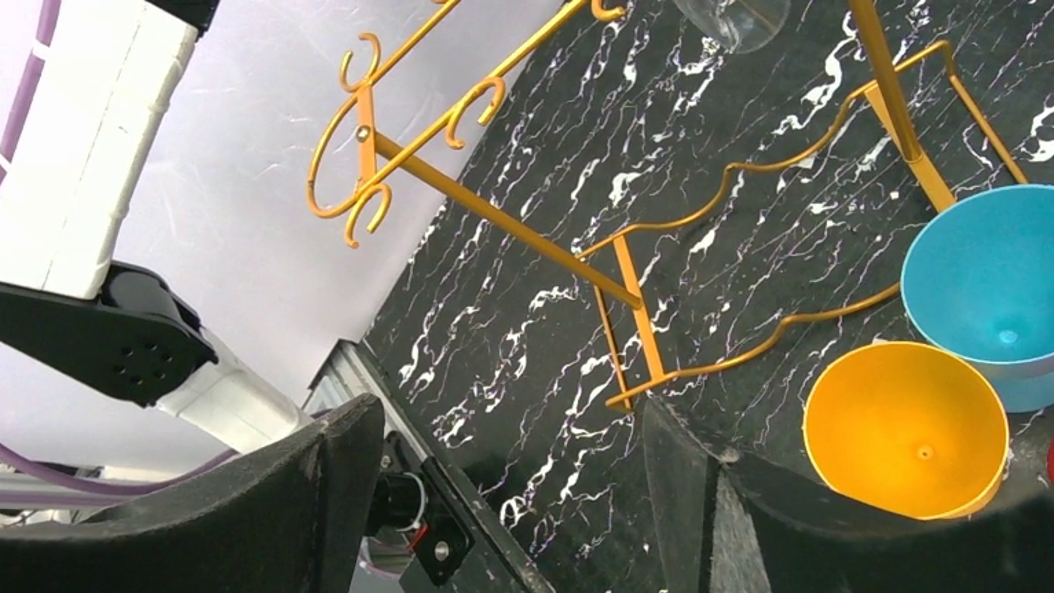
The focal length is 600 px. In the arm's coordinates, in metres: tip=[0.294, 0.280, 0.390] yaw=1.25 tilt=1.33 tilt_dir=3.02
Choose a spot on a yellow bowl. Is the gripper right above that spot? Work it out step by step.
Yellow bowl: at (907, 434)
Spot straight below the gripper: (853, 515)
Offset right in the picture: about 0.053 m
Offset up in the picture: about 0.038 m
Picture right, in the arm's axes = (cos(yaw), sin(yaw)) = (cos(1.25), sin(1.25)) = (0.315, 0.949)
Picture up, in the arm's axes = (-sin(yaw), cos(yaw)) = (-0.949, 0.315)
Move = offset right * picture right + offset up * picture up = 0.053 * (0.315, 0.949) + 0.038 * (-0.949, 0.315) = (-0.019, 0.062) m
New position = tip + move = (0.294, 0.280) + (-0.019, 0.062) = (0.275, 0.342) m
Length of the move = sqrt((-0.019)^2 + 0.062^2) = 0.065 m
Lined up (within 0.02 m)? 0.065 >= 0.02, so no
